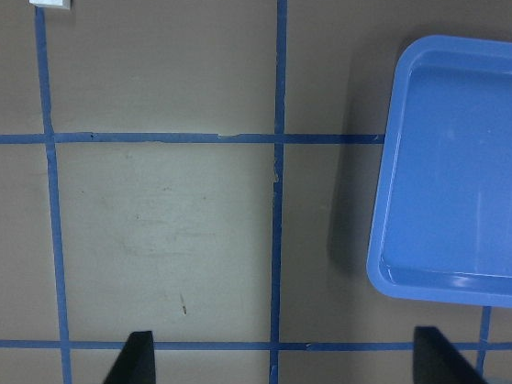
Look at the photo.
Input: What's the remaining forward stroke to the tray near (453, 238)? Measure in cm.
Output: 30.3 centimetres
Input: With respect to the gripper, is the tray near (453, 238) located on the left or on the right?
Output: Right
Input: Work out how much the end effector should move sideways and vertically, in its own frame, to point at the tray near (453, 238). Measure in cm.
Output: 21.0 centimetres right, 3.4 centimetres down
